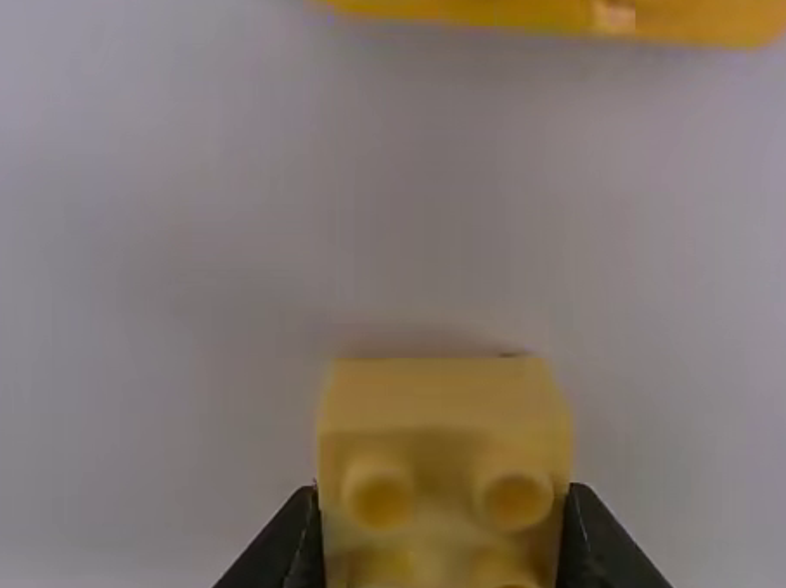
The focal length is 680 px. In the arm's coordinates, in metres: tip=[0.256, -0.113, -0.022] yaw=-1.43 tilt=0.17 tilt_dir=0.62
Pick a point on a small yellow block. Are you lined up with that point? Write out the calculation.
Small yellow block: pixel (444, 403)
Where the gripper would land: (432, 526)
Error right in the image: about 0.002 m
Error up in the image: about 0.021 m
Image right, in the arm's axes = (cos(yaw), sin(yaw)) = (cos(-1.43), sin(-1.43)) = (0.140, -0.990)
Image up, in the arm's axes = (-sin(yaw), cos(yaw)) = (0.990, 0.140)
Move = error right * image right + error up * image up = 0.002 * (0.140, -0.990) + 0.021 * (0.990, 0.140) = (0.021, 0.001) m
Target = tip + move = (0.256, -0.113) + (0.021, 0.001) = (0.277, -0.112) m
Length of the move = sqrt(0.021^2 + 0.001^2) = 0.021 m
Lined up (within 0.02 m)? 0.021 >= 0.02, so no
